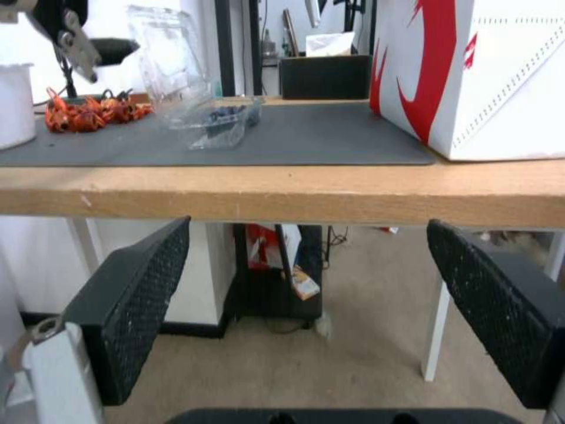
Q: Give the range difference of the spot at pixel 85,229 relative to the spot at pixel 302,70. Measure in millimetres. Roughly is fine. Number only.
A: 288
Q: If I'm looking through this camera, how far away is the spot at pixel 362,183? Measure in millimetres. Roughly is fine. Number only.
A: 259
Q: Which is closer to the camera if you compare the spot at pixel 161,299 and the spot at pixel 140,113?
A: spot at pixel 161,299
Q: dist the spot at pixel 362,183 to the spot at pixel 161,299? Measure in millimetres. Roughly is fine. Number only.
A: 203
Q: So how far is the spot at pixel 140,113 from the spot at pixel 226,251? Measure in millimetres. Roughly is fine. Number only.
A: 740
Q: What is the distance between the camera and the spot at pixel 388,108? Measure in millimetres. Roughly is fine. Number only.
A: 440
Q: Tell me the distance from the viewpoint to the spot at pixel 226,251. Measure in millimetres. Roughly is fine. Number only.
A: 1284
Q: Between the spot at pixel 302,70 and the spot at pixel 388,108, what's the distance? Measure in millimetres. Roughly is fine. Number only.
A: 358
